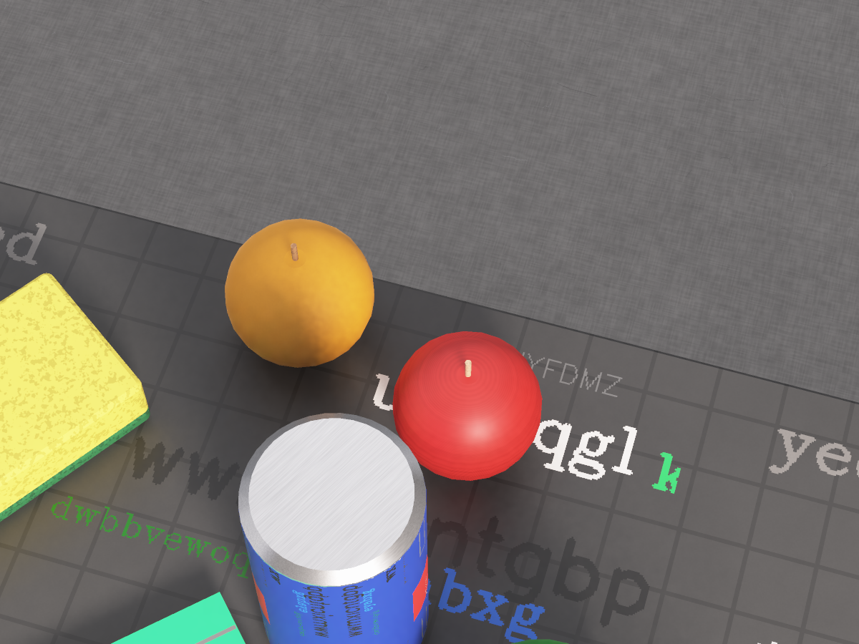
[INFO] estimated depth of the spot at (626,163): 1.83m
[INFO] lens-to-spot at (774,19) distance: 1.91m
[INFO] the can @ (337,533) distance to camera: 0.69m
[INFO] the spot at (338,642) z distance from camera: 0.74m
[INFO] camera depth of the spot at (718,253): 1.78m
